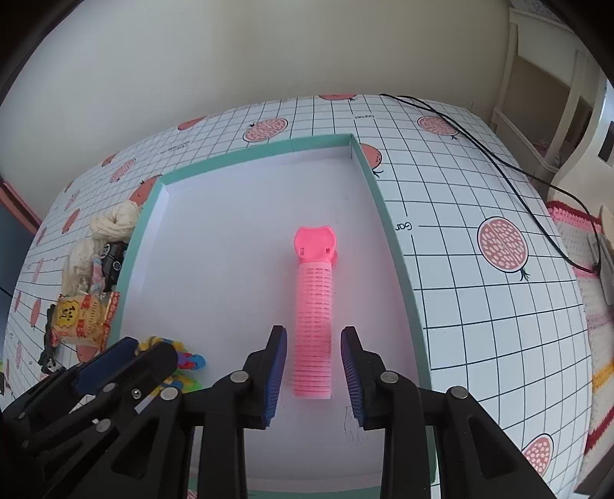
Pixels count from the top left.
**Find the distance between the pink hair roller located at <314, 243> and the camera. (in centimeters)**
14.6

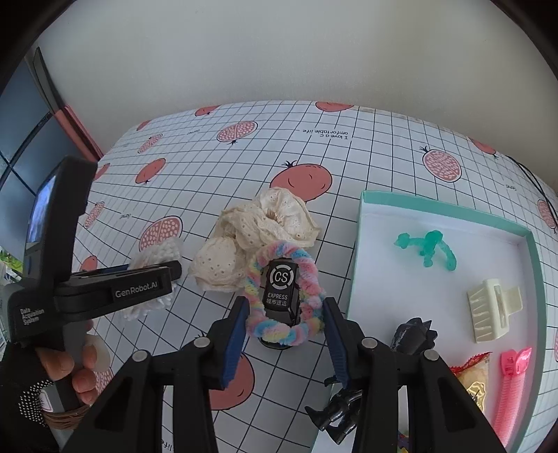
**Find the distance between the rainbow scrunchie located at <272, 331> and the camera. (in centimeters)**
10.7

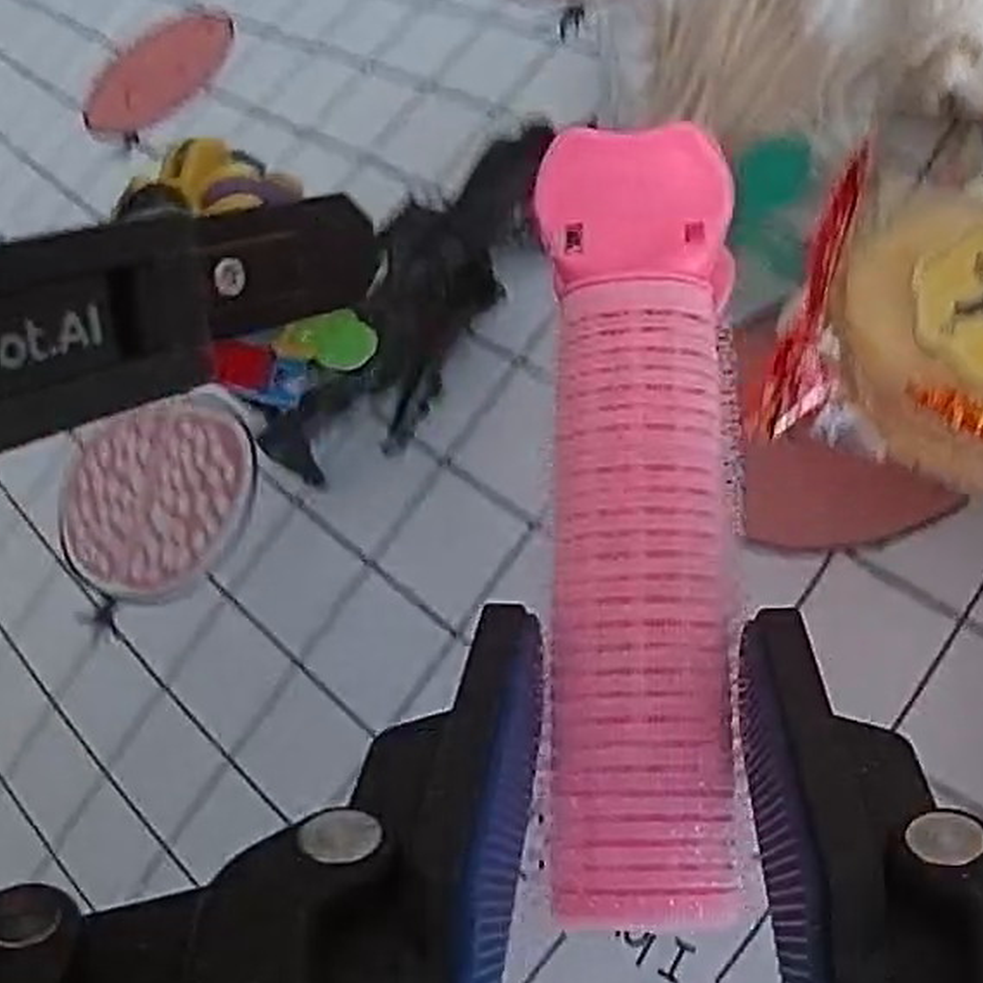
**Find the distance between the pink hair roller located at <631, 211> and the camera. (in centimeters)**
14.3

